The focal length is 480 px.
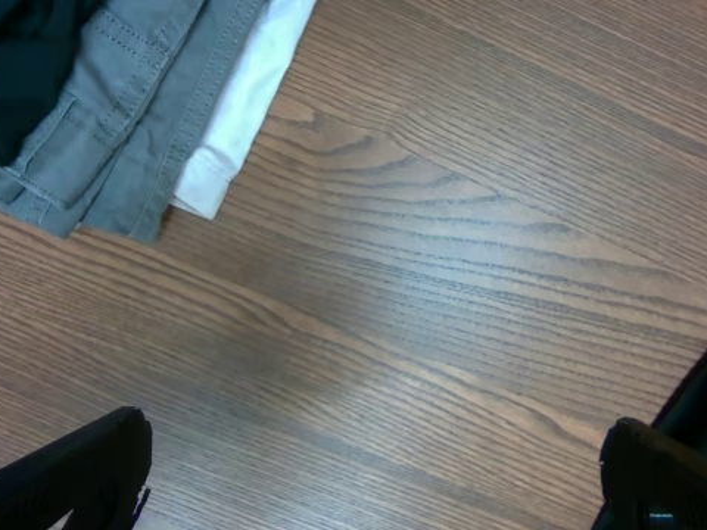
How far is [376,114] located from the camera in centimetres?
31.3

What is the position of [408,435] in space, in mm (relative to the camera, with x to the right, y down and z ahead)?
(37, 114, 318)

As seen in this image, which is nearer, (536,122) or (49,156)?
(49,156)

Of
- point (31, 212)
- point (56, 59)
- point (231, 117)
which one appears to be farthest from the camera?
point (231, 117)

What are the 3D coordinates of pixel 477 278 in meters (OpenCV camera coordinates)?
(0.084, 0.009, 0.317)

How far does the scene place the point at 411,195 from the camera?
0.314 m

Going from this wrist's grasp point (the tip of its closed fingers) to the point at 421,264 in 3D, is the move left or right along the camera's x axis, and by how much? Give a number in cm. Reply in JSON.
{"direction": "right", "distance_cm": 4.1}

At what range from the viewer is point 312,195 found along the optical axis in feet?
1.024

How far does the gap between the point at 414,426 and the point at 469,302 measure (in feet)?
0.297

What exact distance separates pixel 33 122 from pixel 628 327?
0.370m

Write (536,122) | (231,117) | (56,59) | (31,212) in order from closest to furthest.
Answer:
1. (56,59)
2. (31,212)
3. (231,117)
4. (536,122)

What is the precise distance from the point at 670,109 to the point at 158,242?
358 millimetres

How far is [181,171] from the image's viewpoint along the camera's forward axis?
0.290 meters

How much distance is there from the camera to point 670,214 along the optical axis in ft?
1.055

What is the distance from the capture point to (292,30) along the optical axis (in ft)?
0.982

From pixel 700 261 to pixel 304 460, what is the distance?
12.10 inches

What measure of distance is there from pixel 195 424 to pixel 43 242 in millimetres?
148

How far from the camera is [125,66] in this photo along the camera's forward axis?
247mm

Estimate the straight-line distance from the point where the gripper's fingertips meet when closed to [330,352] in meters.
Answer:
0.222

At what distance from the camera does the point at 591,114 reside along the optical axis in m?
0.318

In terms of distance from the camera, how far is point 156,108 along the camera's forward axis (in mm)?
263

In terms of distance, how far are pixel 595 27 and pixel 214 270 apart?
30.4cm

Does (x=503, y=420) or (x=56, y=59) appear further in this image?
(x=503, y=420)

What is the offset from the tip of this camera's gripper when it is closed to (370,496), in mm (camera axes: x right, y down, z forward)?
(7, 121, 223)

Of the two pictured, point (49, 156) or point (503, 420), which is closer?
point (49, 156)

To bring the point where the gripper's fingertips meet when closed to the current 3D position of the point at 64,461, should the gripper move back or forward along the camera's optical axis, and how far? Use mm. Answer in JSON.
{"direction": "back", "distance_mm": 22}

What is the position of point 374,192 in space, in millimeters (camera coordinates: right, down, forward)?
(14, -48, 313)
